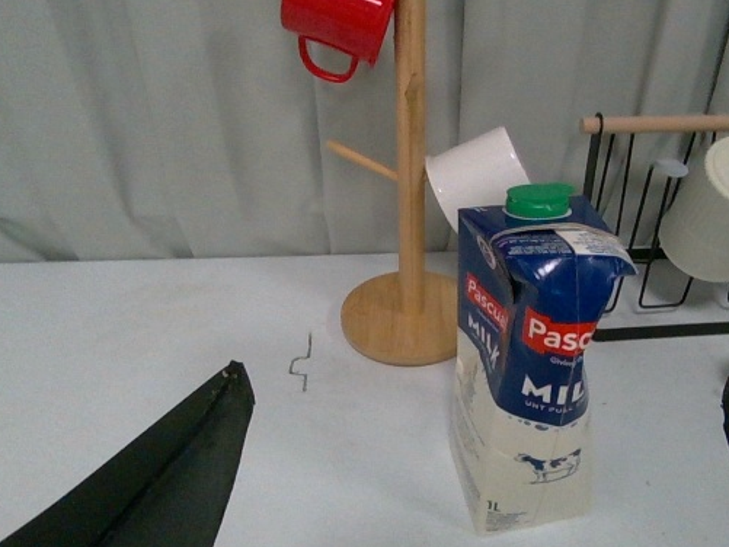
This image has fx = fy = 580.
- What is the Euclidean distance from the gripper fingertips to the milk seen at column 531, row 357 (millimeters)? Leave out the unit.
= 160
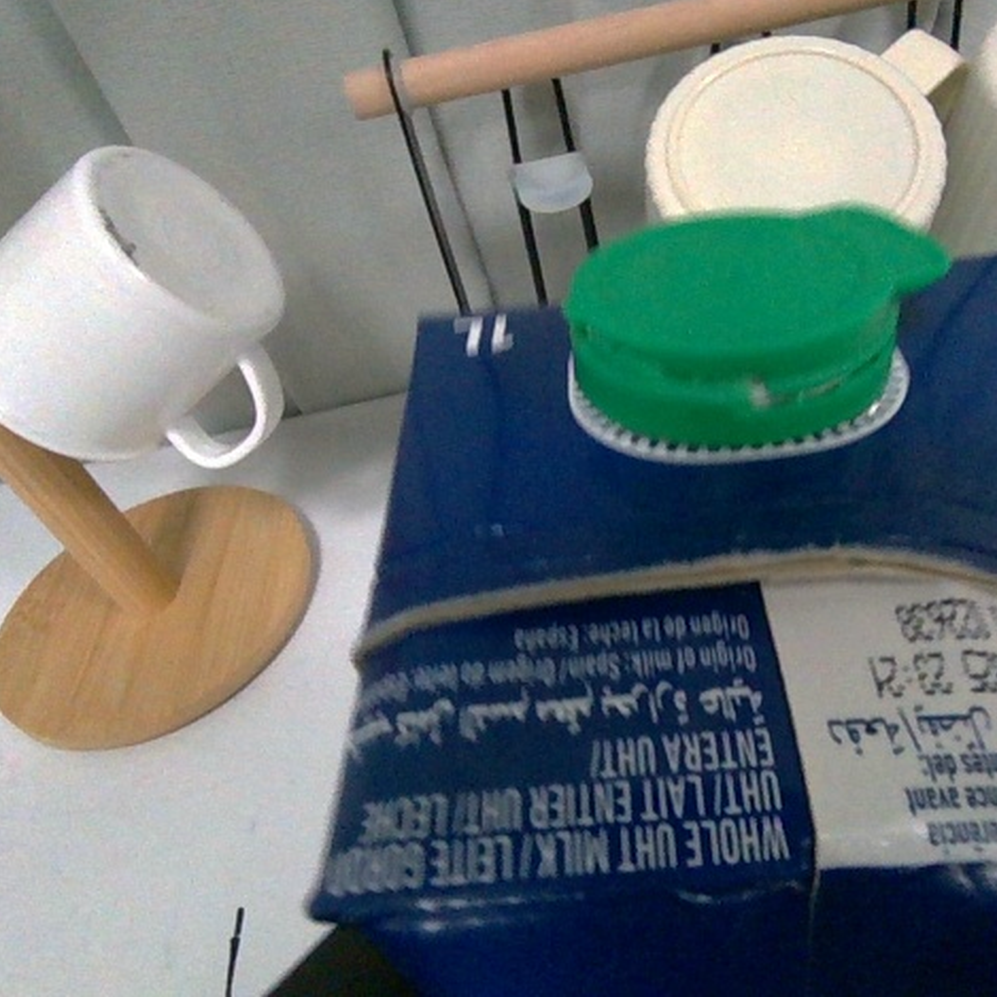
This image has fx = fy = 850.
- What is the Euclidean distance from the gripper fingertips to the small white mug seen at column 109, row 300 (millimeters)? Leave out the unit.
= 197
